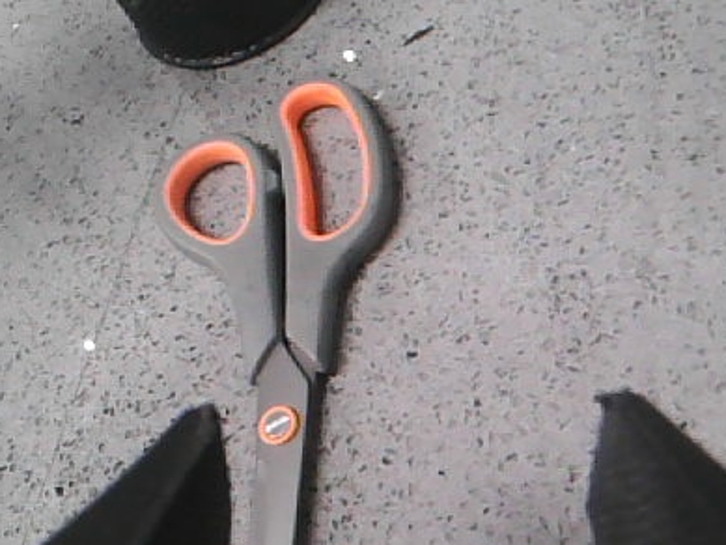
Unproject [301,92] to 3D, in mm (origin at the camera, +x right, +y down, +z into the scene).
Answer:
(-21, -60, 304)

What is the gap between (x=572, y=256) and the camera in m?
0.250

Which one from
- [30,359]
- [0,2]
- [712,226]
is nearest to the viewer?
[712,226]

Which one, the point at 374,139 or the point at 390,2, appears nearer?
the point at 374,139

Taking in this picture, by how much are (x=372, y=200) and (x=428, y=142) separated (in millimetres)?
32

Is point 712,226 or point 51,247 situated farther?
point 51,247

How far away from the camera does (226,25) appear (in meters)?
0.335

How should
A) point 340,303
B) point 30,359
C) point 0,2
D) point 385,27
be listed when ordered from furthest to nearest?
point 0,2, point 385,27, point 30,359, point 340,303

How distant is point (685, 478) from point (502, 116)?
205mm

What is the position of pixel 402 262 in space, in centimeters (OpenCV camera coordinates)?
(1.2, -0.3, 26.8)

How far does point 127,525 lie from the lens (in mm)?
87

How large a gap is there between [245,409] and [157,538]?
0.575 feet

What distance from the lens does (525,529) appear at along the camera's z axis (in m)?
0.218

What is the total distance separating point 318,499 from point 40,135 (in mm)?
190

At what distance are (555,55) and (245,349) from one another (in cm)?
13.4

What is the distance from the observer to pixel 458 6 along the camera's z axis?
0.314m

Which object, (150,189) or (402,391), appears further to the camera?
(150,189)

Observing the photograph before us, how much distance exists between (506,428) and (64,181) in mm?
188

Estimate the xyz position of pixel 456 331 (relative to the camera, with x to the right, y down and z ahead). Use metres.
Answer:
(0.026, 0.016, 0.250)

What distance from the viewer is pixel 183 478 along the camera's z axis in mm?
95

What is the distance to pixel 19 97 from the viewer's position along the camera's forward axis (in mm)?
365

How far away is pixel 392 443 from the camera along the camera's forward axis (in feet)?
0.789

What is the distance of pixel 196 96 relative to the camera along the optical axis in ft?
1.095
